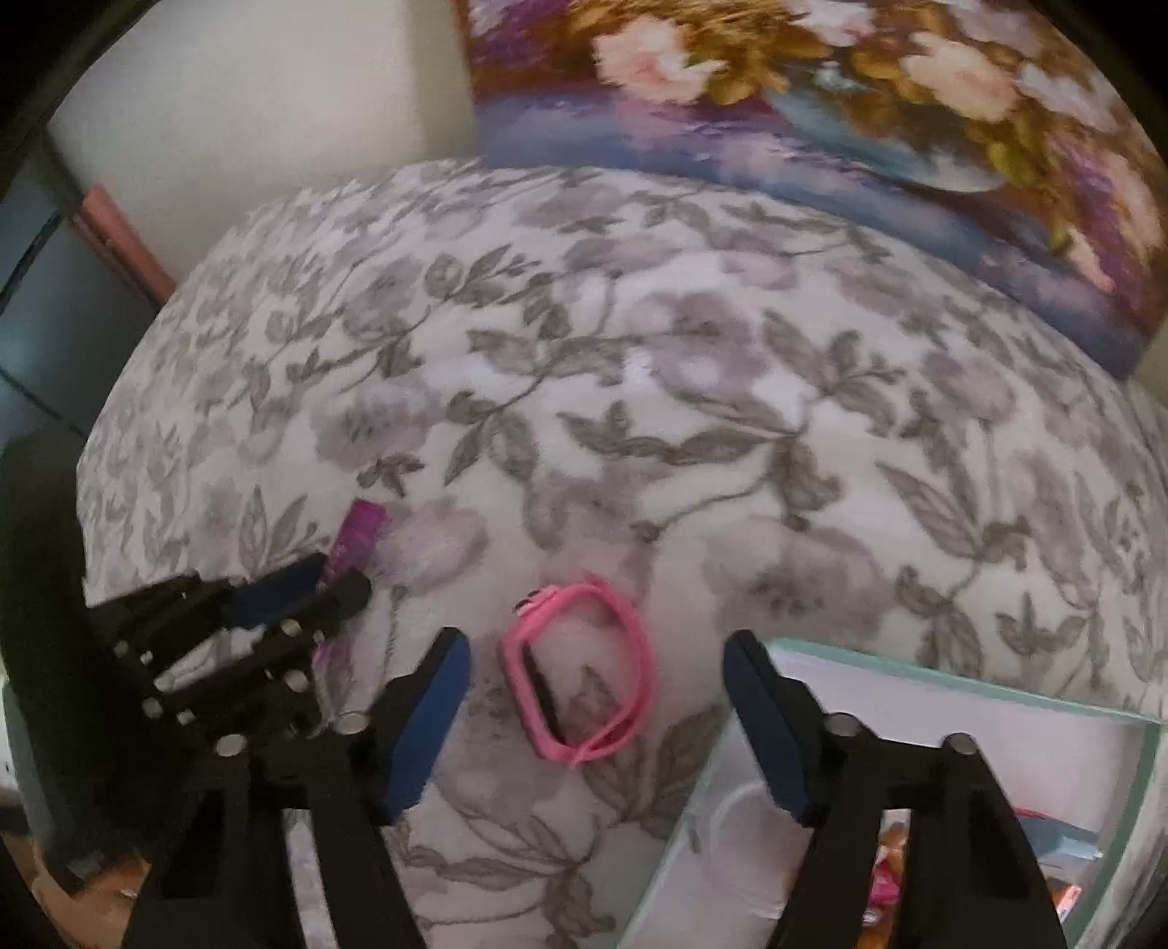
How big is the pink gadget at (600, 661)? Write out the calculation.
Real span ≈ 4.8 cm
Edges: (514, 695), (649, 643)
Span in the image = √((649 − 514)² + (695 − 643)²) = 145 px
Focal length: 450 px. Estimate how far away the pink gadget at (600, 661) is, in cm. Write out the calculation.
Depth = focal length × real span / span in the image = 450 × 4.8 / 145 = 14.9 cm
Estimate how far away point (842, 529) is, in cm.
16.0
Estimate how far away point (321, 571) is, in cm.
17.7
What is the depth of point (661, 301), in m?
0.21
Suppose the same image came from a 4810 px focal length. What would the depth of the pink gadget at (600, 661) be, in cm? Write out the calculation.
Depth = focal length × real span / span in the image = 4810 × 4.8 / 145 = 159.2 cm
